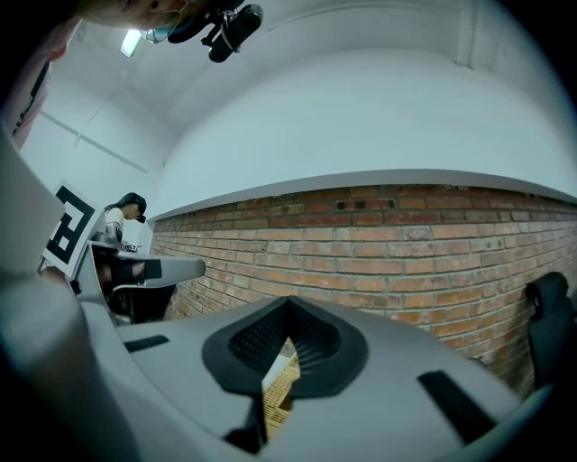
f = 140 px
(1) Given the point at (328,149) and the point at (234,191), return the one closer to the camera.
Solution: The point at (328,149).
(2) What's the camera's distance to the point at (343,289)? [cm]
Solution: About 42.2 cm.
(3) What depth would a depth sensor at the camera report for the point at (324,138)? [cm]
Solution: About 45.0 cm.
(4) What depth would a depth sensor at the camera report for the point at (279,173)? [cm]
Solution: About 48.9 cm.
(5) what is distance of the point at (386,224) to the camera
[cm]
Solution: About 42.0 cm.
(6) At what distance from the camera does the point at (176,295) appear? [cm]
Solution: About 81.1 cm.
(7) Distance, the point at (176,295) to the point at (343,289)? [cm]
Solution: About 116.7 cm.
